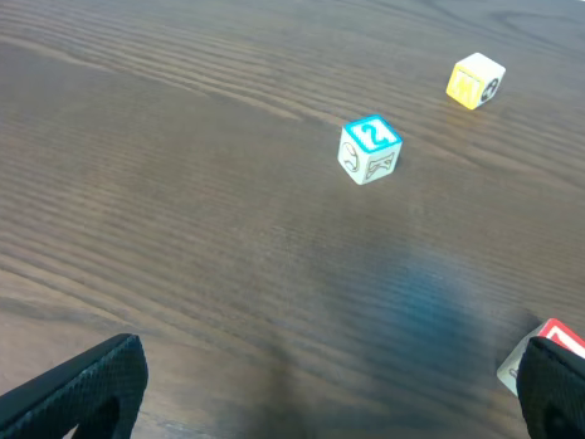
Prompt: In this image, is the pale block near (369, 150) narrower than 3.4 inches?
(a) No
(b) Yes
Response: b

